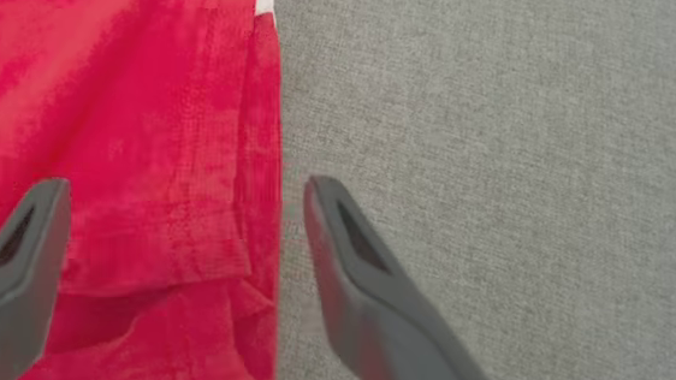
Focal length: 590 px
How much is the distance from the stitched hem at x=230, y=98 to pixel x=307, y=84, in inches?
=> About 1.6 inches.
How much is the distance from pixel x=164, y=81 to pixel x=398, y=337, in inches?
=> About 4.4 inches.
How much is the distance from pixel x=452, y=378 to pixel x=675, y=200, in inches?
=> About 6.5 inches.
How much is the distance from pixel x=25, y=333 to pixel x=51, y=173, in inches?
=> About 3.0 inches.
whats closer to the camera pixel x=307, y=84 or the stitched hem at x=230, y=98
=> The stitched hem at x=230, y=98.
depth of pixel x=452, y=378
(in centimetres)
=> About 7.3 centimetres.
